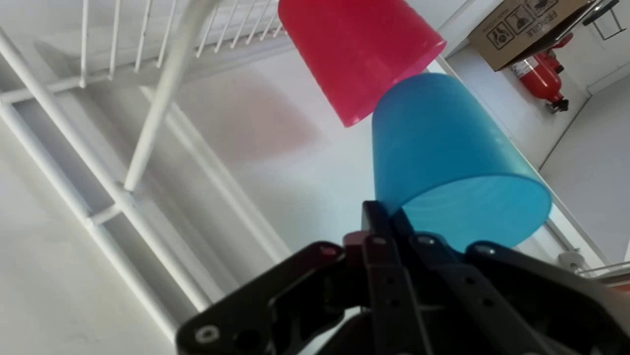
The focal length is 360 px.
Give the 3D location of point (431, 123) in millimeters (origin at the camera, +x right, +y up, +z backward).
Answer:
(49, 24, -156)

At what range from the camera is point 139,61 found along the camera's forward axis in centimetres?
19.2

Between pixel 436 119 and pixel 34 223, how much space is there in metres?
0.170

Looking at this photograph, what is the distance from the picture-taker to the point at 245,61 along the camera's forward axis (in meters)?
0.250

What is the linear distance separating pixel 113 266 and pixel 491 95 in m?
1.040

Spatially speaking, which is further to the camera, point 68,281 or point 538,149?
point 538,149

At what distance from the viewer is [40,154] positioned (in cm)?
15.1

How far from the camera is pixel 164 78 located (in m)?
0.097

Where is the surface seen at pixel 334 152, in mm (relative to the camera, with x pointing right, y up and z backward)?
(12, 19, -252)

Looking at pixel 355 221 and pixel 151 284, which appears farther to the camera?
pixel 355 221

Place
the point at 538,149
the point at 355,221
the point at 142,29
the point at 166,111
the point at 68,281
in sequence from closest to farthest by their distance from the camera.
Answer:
the point at 166,111 < the point at 68,281 < the point at 142,29 < the point at 355,221 < the point at 538,149

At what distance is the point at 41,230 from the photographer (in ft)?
0.470

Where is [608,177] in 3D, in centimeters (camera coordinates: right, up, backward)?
(59.0, 0.5, -73.4)

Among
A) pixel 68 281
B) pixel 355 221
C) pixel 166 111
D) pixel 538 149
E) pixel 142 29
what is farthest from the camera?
pixel 538 149

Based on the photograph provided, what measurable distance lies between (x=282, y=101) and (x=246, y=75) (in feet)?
0.097

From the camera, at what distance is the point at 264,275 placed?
10.7 centimetres

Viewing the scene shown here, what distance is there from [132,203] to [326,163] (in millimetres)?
131

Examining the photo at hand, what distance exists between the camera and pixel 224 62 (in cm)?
24.0

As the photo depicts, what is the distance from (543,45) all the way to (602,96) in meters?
0.564

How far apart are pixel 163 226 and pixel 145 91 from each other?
0.077 m

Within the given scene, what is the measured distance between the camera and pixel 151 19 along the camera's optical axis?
0.722 ft

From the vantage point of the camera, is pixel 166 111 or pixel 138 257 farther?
pixel 138 257

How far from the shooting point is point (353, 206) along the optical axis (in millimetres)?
238
